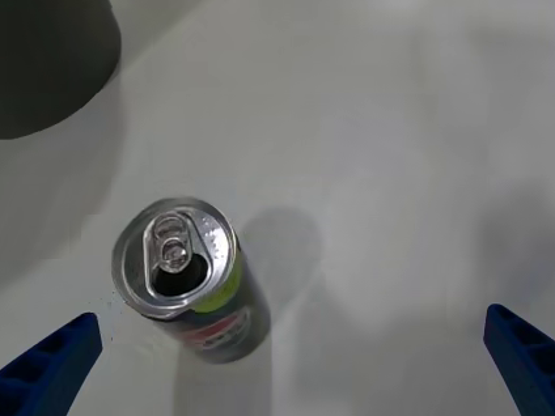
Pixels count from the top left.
[INFO] the can at (187,268) width (real) (millimeters): 45
[INFO] the can at (187,268) camera distance (millimeters): 211
